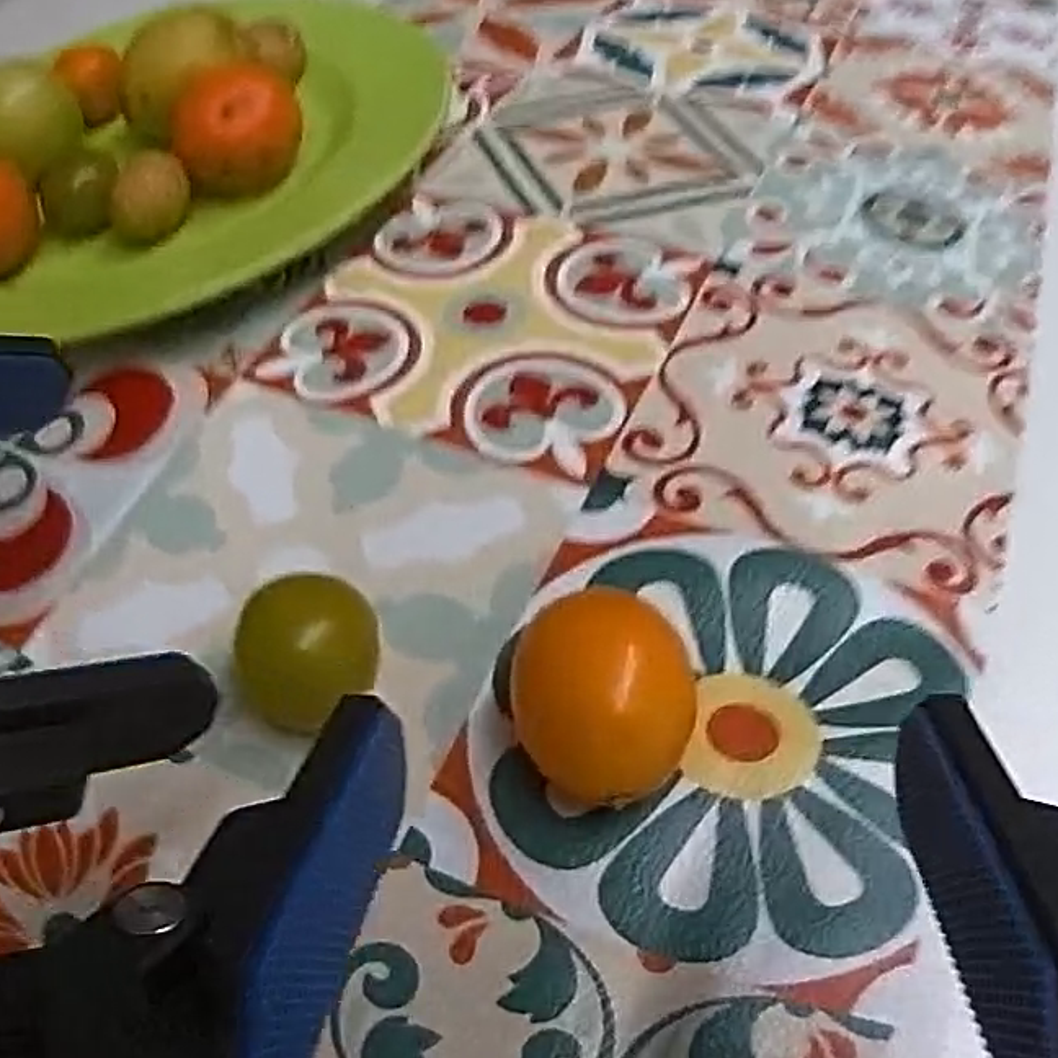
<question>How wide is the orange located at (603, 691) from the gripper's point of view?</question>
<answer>32 millimeters.</answer>
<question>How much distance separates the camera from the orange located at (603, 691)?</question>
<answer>160 millimeters.</answer>
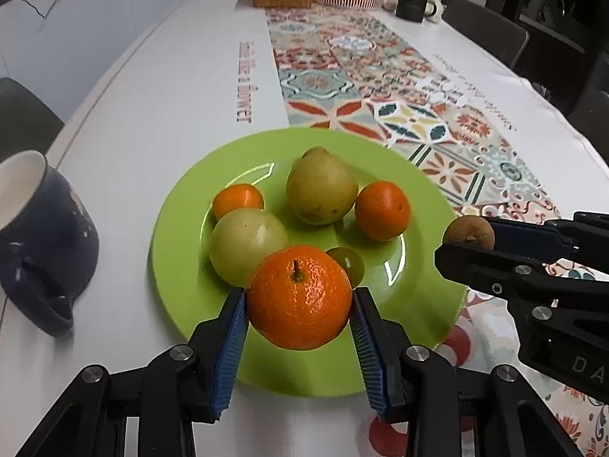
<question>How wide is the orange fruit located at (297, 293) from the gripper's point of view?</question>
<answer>37 millimeters.</answer>
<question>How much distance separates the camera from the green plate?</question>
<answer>189 millimeters.</answer>
